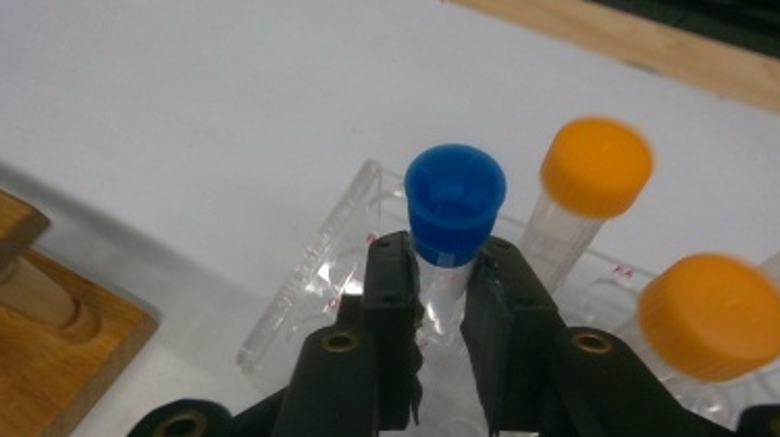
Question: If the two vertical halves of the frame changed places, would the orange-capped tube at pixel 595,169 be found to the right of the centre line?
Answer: No.

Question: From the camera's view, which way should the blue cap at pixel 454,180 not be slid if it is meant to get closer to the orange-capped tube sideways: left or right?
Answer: Left.

